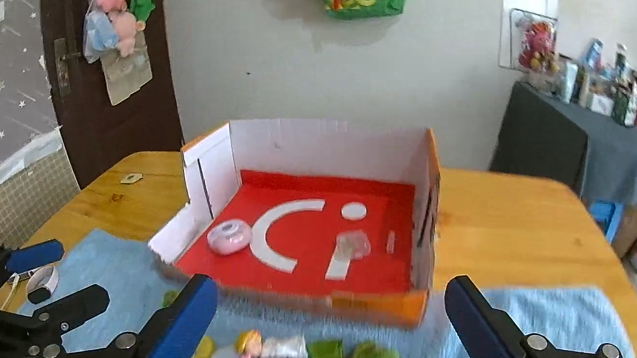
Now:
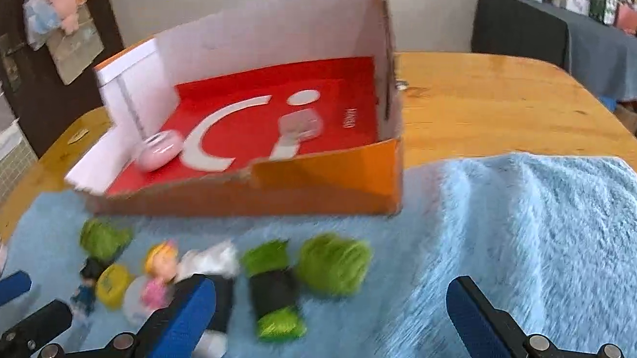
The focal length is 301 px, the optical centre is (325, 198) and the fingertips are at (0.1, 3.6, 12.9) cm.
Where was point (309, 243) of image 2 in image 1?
[359, 349]
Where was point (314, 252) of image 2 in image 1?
[363, 355]
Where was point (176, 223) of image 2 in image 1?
[248, 306]
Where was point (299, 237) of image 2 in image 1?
[349, 339]
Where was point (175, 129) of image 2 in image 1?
[244, 220]
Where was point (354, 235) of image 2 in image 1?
[387, 344]
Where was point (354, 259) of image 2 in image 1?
out of view
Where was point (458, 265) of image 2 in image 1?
out of view
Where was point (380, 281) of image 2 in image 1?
out of view
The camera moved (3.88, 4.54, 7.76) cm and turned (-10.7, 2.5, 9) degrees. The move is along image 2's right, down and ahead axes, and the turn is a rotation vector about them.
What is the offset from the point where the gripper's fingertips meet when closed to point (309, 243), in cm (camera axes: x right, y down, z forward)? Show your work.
Match in image 1: (359, 349)
Lens distortion: too large to triangulate
Estimated depth ≈ 15.3 cm
Right of the camera = (x - centre x) · depth / focal length = (309 - 325) · 15.3 / 301 = -0.8 cm
Down from the camera = (y - centre y) · depth / focal length = (243 - 198) · 15.3 / 301 = 2.3 cm
From the fingertips = (right, down, depth) - fingertips = (-0.8, 2.3, 15.3) - (0.1, 3.6, 12.9) = (-0.9, -1.3, 2.4) cm
If I closed now, would that point be between the fingertips? no
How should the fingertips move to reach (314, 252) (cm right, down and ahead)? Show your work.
Match in image 1: (363, 355)
Lens distortion: too large to triangulate
Estimated depth ≈ 14.8 cm
Right of the camera = (x - centre x) · depth / focal length = (314 - 325) · 14.8 / 301 = -0.5 cm
Down from the camera = (y - centre y) · depth / focal length = (252 - 198) · 14.8 / 301 = 2.7 cm
From the fingertips = (right, down, depth) - fingertips = (-0.5, 2.7, 14.8) - (0.1, 3.6, 12.9) = (-0.6, -0.9, 1.9) cm
If I closed now, would that point be between the fingertips? no
